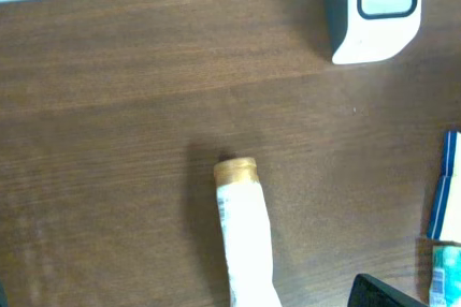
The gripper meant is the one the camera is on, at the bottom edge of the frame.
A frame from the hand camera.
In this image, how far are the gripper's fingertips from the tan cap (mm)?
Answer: around 295 mm
